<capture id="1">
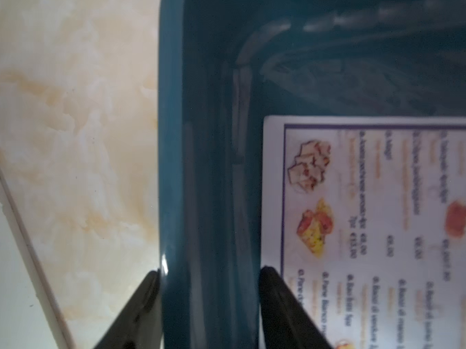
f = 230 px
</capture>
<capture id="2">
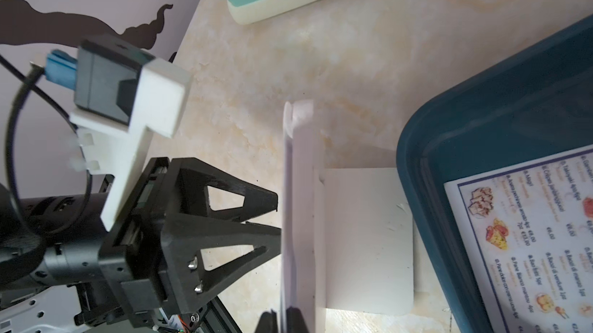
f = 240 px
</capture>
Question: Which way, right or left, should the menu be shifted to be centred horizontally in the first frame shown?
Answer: left

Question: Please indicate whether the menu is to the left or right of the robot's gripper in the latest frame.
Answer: right

